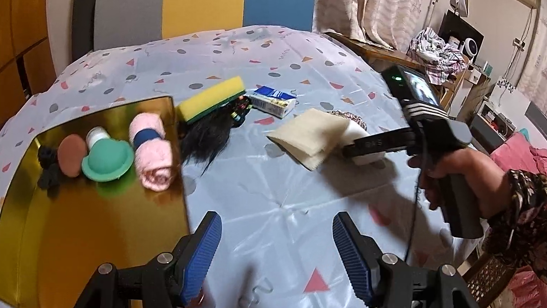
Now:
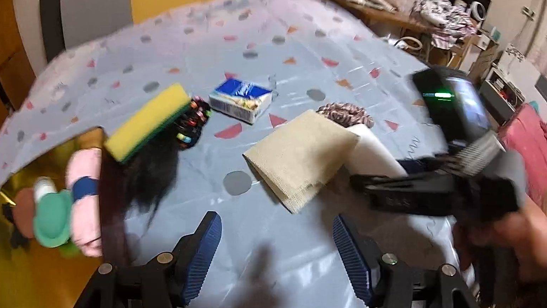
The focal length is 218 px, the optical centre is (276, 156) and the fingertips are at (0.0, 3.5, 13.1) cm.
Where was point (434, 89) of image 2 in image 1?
[393, 75]
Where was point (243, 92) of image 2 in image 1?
[276, 95]
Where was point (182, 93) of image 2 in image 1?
[240, 83]
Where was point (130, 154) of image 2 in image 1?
[197, 117]
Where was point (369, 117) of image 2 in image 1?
[364, 123]
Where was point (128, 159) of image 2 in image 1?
[193, 121]
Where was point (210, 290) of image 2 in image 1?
[258, 212]
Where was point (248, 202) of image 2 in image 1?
[281, 161]
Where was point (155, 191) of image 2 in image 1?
[213, 147]
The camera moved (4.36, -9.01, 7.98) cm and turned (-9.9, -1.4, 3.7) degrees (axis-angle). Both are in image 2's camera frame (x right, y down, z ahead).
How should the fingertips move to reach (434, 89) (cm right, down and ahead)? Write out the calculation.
In image 1: (393, 75)
Lens distortion: too large to triangulate
Depth ≈ 11.2 cm
Right of the camera ≈ 10.5 cm
Down from the camera ≈ -4.4 cm
Offset = (right, down, depth) - fingertips = (10.5, -4.4, 11.2) - (0.0, 3.5, 13.1) = (10.5, -7.9, -1.9) cm
Between the fingers? no
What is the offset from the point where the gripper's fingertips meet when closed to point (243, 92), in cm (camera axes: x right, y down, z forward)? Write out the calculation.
In image 1: (276, 95)
Lens distortion: small
With the camera's turn undone = (276, 95) rotated by (9.9, 1.4, -3.7) degrees = (276, 52)
Parallax in y = 52 - 92 = -40 px
Pixels from centre = 52 - 156 = -104 px
Depth = (focal length · move down - pixels from centre · move ahead) / parallax = (218 · (-9.01) - (-104) · 7.98) / (-40) = (-1964.18 - (-829.92)) / (-40) = -1134.26 / (-40) = 28.4 cm
Right of the camera ≈ -4.4 cm
Down from the camera ≈ -8.7 cm
Offset = (right, down, depth) - fingertips = (-4.4, -8.7, 28.4) - (0.0, 3.5, 13.1) = (-4.4, -12.2, 15.3) cm
Between the fingers? no
